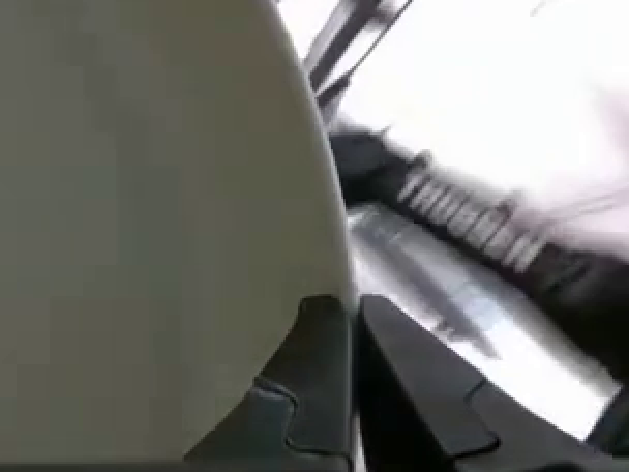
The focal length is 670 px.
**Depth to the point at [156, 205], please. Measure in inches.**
5.2 in.

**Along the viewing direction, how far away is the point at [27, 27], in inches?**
4.9 in.

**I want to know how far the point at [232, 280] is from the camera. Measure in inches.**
5.1 in.

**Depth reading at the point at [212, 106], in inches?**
4.8 in.

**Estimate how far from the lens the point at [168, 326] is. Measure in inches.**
5.3 in.

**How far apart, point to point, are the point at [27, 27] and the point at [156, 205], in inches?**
1.7 in.

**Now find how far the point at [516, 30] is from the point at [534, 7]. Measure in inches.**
5.6 in.

